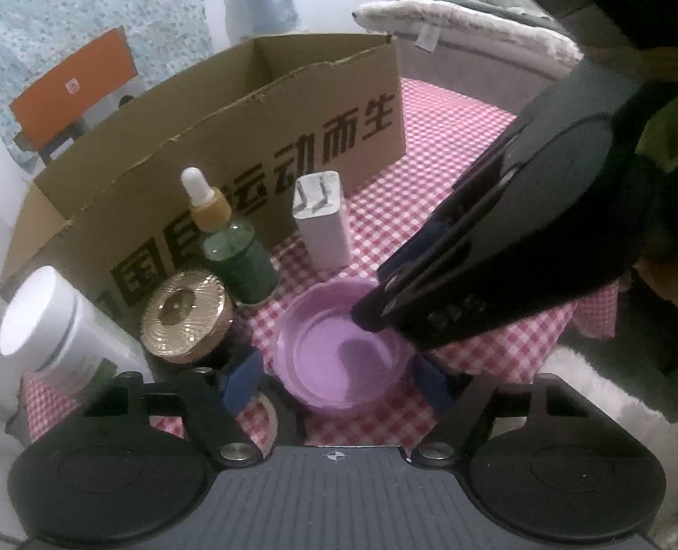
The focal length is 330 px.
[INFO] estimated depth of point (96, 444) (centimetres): 4.9
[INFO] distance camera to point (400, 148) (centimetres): 26.8
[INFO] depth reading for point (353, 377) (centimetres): 16.2
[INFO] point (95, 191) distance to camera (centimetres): 27.9
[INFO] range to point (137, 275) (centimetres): 16.8
